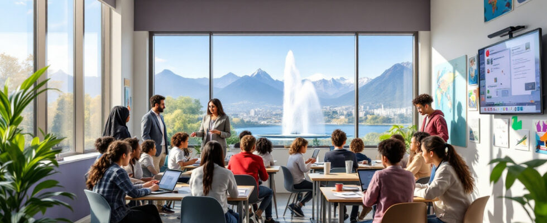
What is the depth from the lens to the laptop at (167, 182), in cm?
400.0
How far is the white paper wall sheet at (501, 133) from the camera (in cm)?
492.6
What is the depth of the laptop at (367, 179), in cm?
385.5
